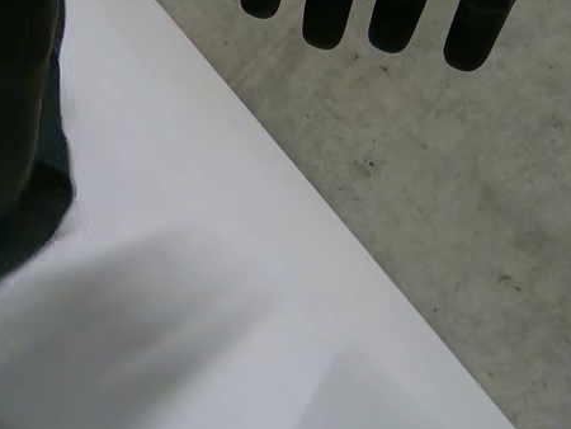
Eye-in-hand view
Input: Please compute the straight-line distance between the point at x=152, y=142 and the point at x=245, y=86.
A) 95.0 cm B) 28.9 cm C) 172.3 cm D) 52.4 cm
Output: B) 28.9 cm
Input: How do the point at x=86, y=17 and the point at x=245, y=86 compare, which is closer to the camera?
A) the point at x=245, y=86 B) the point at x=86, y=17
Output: B) the point at x=86, y=17
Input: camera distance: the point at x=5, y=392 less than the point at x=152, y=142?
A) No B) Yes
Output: B) Yes
